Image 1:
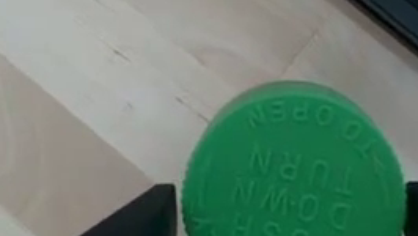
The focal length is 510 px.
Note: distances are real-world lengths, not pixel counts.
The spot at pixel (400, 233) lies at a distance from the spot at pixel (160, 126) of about 118 millimeters.
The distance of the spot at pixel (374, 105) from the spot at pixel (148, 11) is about 92 millimeters.
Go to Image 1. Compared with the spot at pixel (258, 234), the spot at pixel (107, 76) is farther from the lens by 103 millimeters.
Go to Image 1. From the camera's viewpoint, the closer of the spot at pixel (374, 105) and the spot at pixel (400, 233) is the spot at pixel (400, 233).
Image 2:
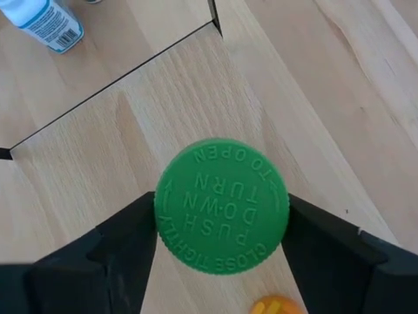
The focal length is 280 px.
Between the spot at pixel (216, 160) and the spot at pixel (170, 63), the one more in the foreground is the spot at pixel (216, 160).
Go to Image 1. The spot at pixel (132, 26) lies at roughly 197 millimeters from the camera.
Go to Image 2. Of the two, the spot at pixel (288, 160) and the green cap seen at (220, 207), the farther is the spot at pixel (288, 160).
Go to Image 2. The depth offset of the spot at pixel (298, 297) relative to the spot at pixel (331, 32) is -50 millimeters.
